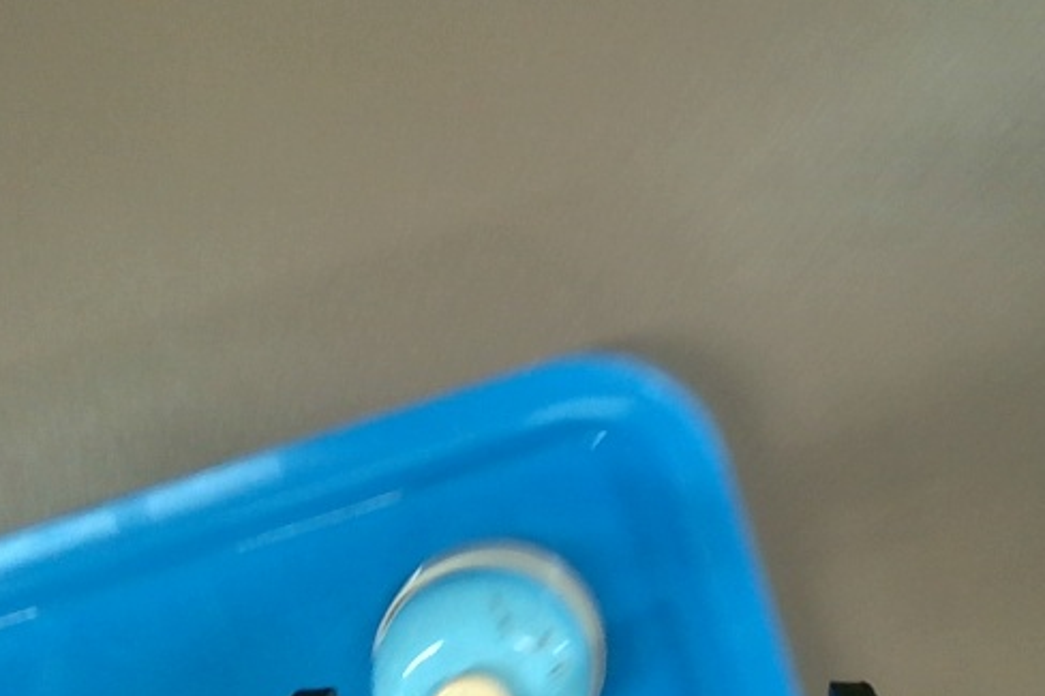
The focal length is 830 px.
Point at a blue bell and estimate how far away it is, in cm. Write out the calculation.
Position in the image: (485, 669)
Opposite edges: (373, 666), (604, 666)
Span in pixels = 604 - 373 = 231 px
Real span: about 6.1 cm
Distance = focal length * real span / span in pixels = 830 * 6.1 / 231 = 21.9 cm
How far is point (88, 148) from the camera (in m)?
0.227
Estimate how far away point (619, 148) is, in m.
0.234
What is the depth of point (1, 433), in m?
0.233
